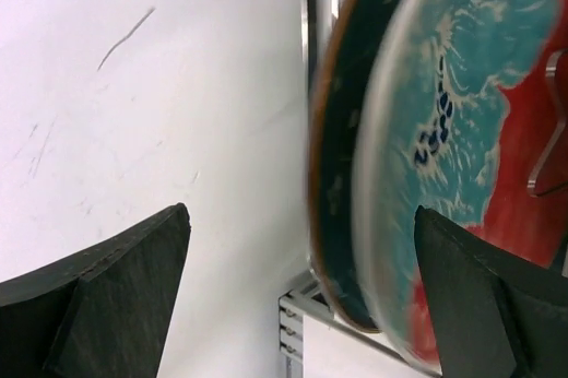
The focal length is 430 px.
closer_to_gripper the teal plate at (344, 118) vs the red plate at (481, 96): teal plate
